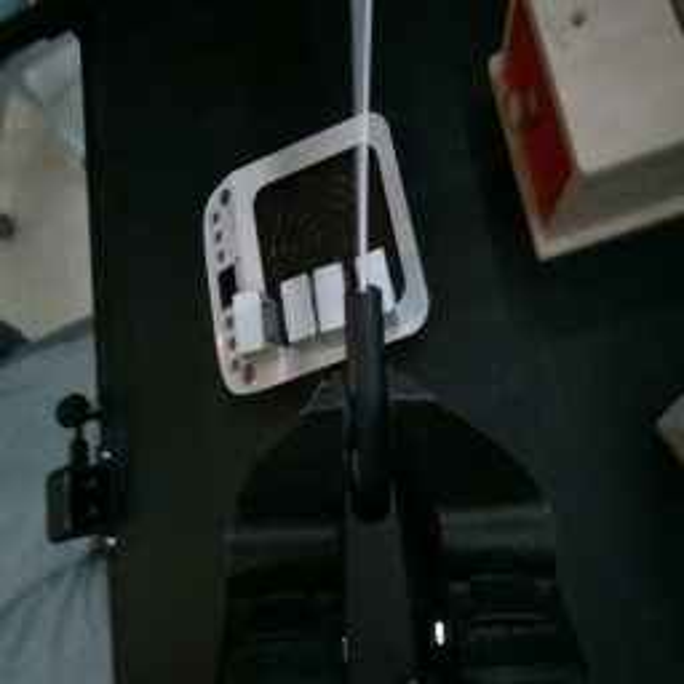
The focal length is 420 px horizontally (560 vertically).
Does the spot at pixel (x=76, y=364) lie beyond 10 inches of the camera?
yes
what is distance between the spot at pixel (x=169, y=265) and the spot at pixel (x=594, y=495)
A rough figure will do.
The distance of the spot at pixel (x=169, y=265) from the spot at pixel (x=594, y=495) is about 16 inches.
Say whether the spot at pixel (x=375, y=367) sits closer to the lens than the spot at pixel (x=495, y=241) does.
yes
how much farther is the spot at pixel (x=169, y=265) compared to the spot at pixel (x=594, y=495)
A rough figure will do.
The spot at pixel (x=169, y=265) sits deeper in the scene than the spot at pixel (x=594, y=495), by 4 inches.
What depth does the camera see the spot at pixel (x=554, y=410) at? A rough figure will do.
By my estimate, the spot at pixel (x=554, y=410) is 13 inches from the camera.
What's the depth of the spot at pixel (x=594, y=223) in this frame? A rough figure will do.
In camera coordinates, the spot at pixel (x=594, y=223) has a depth of 13 inches.
